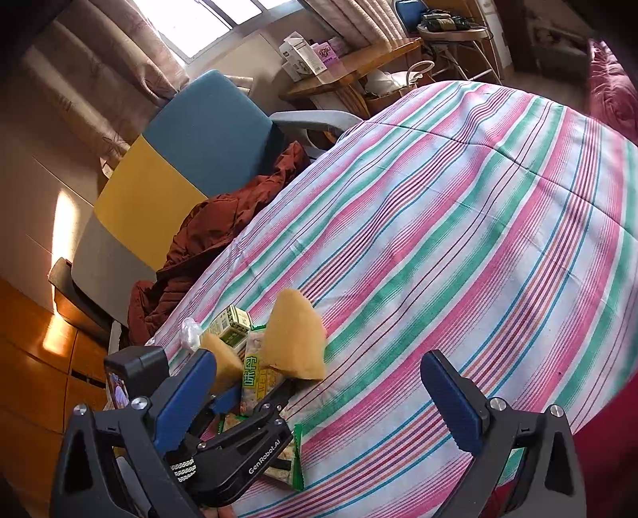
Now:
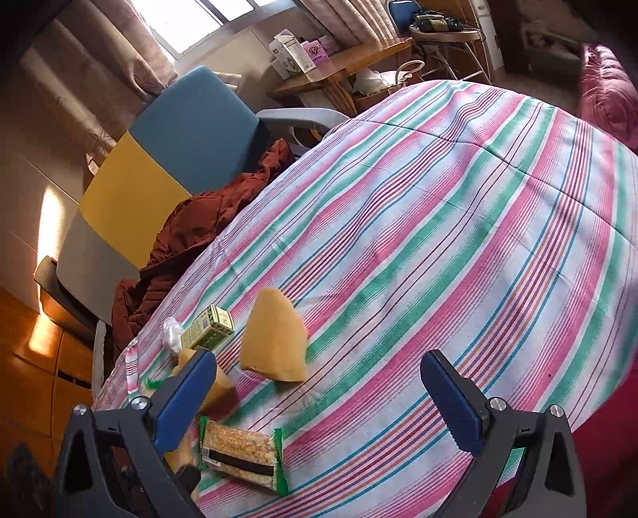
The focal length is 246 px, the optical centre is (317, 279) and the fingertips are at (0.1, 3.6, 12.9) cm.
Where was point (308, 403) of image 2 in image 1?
[326, 400]
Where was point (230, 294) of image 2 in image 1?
[249, 295]
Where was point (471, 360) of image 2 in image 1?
[484, 358]
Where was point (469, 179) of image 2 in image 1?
[482, 181]
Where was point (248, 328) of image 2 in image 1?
[268, 328]
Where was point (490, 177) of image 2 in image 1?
[502, 178]
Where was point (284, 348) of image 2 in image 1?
[303, 348]
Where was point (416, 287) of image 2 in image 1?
[431, 288]
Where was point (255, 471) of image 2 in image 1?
[272, 465]
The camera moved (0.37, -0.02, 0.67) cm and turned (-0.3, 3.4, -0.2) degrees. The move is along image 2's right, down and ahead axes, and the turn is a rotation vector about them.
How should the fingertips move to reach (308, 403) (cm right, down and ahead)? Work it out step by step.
Same point in image 1: (326, 400)
Lens distortion: small
Corrected for the turn = (326, 400) rotated by (0.3, -3.4, 0.2) degrees = (311, 398)
Parallax in y = 398 - 403 = -5 px, too small to triangulate
Depth: about 19.0 cm
Right of the camera: about -0.8 cm
Down from the camera: about 10.6 cm
Offset = (right, down, depth) - fingertips = (-0.8, 10.6, 19.0) - (0.1, 3.6, 12.9) = (-0.9, 7.0, 6.1) cm
Would closing now pinch that exact spot? no
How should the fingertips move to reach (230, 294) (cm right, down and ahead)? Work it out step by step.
Same point in image 1: (249, 295)
Lens distortion: small
Corrected for the turn = (249, 295) rotated by (0.3, -3.4, 0.2) degrees = (233, 294)
Parallax in x = 233 - 230 = 3 px, too small to triangulate
Depth: about 31.0 cm
Right of the camera: about -11.5 cm
Down from the camera: about 2.0 cm
Offset = (right, down, depth) - fingertips = (-11.5, 2.0, 31.0) - (0.1, 3.6, 12.9) = (-11.6, -1.6, 18.1) cm
Would closing now pinch that exact spot? no
